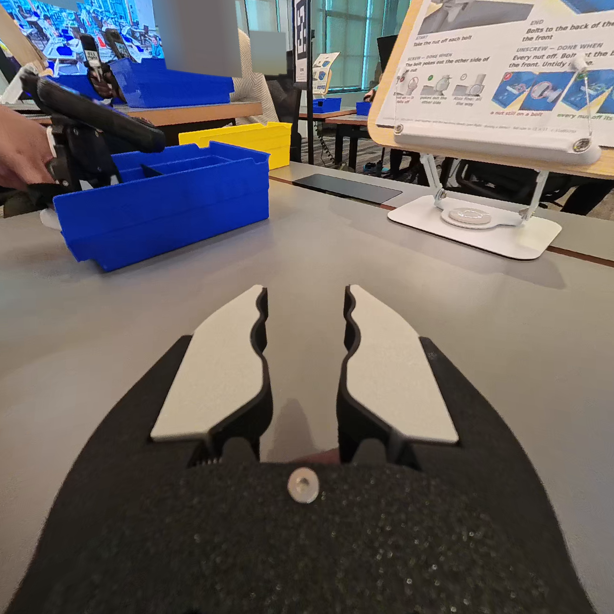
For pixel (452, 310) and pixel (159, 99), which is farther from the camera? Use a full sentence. Of pixel (452, 310) and pixel (159, 99), the more distant from the viewpoint is pixel (159, 99).
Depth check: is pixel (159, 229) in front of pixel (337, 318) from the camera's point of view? no
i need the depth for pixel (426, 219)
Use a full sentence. From the lens, pixel (426, 219) is about 43.8 centimetres away.
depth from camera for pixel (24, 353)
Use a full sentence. Pixel (24, 353) sits 24.1 centimetres from the camera.
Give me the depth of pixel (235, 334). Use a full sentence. Relative to the camera, pixel (235, 334) sits at a depth of 9.2 centimetres.
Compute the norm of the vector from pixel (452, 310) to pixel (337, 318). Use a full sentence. A straight line from pixel (452, 310) to pixel (337, 318) would be 12.0 centimetres long.
